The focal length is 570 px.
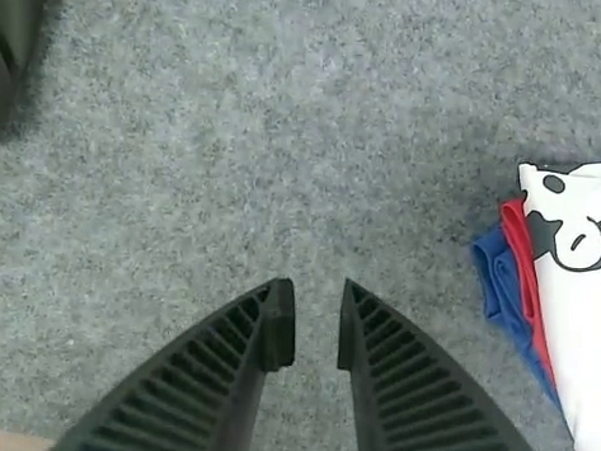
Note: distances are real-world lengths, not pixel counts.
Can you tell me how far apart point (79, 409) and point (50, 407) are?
0.040ft

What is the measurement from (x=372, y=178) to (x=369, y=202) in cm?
1.3

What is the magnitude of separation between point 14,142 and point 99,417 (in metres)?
0.208

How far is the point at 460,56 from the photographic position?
0.994 feet

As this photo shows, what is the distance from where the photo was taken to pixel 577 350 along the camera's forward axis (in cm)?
26.0

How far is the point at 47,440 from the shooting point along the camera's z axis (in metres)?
0.263

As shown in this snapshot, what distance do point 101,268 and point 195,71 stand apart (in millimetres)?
102

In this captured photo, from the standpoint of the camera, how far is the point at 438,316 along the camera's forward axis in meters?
0.300

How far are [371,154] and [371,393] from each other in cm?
20.7

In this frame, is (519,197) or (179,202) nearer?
(179,202)

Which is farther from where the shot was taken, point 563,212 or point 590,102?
point 590,102

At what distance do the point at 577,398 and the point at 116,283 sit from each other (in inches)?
8.58

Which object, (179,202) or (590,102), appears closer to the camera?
(179,202)

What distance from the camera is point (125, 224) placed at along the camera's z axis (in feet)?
0.888

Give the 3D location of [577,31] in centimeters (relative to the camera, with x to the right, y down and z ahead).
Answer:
(15.9, -11.1, 31.7)

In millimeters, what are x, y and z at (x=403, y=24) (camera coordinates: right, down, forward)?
(54, -106, 297)

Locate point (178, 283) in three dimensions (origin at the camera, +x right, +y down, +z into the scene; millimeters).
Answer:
(-57, 27, 274)

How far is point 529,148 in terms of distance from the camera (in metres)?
0.311

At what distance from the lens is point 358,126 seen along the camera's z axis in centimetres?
29.2

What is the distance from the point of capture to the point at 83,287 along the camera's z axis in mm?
267

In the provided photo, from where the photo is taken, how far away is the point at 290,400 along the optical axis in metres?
0.279
